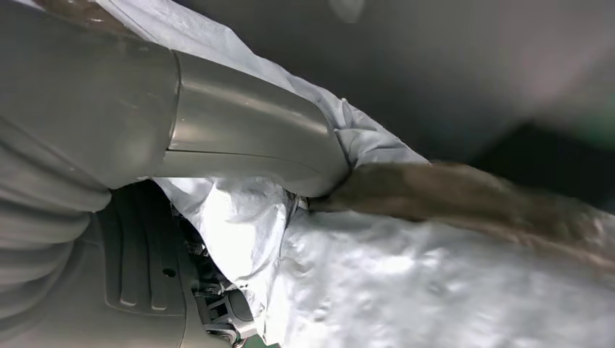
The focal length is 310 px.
Input: What's the z-distance of the point at (490, 160) from the camera? Tell me briefly.
Output: Roughly 27.1 cm.
Input: Is the point at (285, 59) nearer the camera than the point at (406, 127) is?
Output: Yes.
Input: I need the actual distance from the point at (490, 160) to the point at (406, 127), not the on-screen one. Tell me briefly.
Output: That's roughly 9.0 cm.
